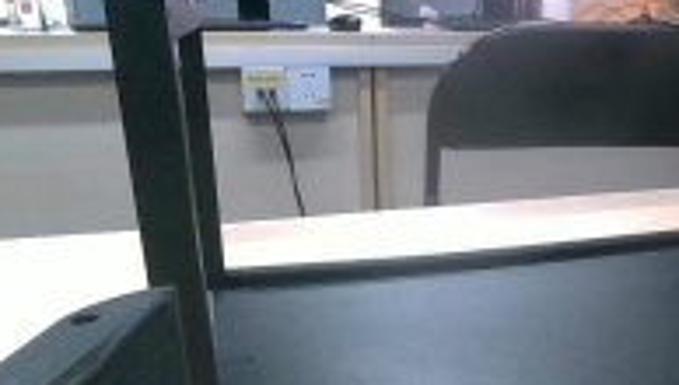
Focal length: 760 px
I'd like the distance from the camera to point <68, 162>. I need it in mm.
1554 millimeters
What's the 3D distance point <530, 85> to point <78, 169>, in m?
0.917 meters
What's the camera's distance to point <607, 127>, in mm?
1091 millimeters
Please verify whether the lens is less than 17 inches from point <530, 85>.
no
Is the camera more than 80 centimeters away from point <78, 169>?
yes
